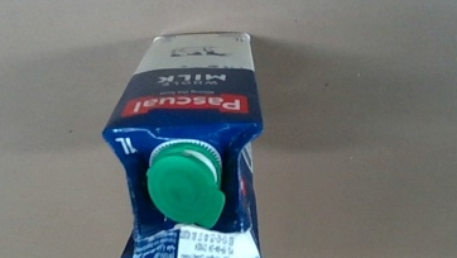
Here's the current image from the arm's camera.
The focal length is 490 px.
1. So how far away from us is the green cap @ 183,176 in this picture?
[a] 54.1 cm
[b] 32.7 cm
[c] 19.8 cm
[c]
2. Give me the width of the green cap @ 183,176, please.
3.0 cm
